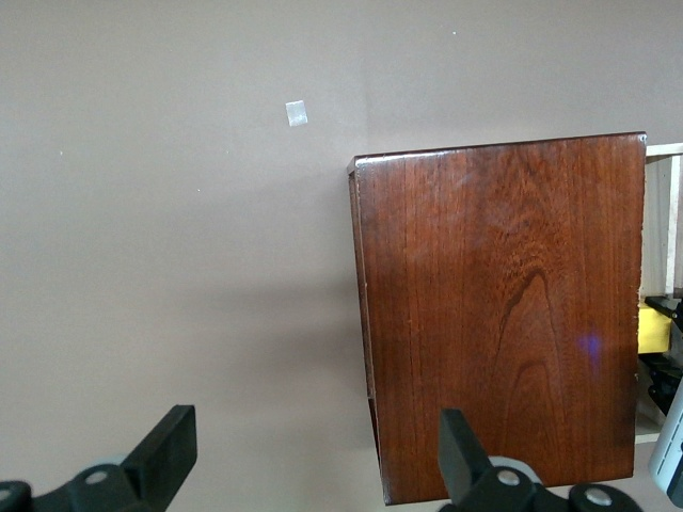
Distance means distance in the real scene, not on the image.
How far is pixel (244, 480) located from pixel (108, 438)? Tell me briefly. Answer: approx 21.3 centimeters
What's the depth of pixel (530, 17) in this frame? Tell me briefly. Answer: Estimated at 52.9 centimeters.
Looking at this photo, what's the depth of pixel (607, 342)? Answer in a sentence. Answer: The camera is 38.8 centimeters from pixel (607, 342).
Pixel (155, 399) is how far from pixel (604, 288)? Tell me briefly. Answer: Roughly 59.2 centimeters in a straight line.
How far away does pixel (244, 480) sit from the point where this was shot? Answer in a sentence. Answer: I'd estimate 63.0 centimeters.
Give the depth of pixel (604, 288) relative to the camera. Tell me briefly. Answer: Maybe 37.9 centimeters.
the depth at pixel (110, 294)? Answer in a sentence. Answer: Its depth is about 57.4 centimeters.
